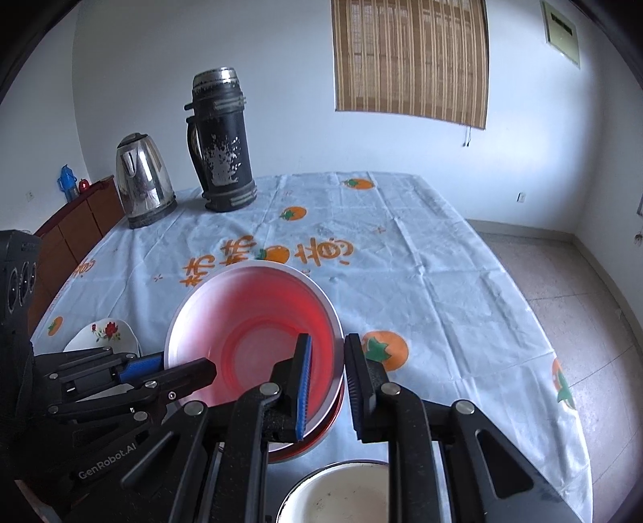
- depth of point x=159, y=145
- around 148.0 centimetres
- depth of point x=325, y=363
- around 13.4 centimetres
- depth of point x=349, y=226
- around 44.4 centimetres
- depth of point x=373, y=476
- around 13.4 centimetres
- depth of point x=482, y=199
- around 174.9 centimetres
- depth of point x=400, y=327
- around 27.4 centimetres
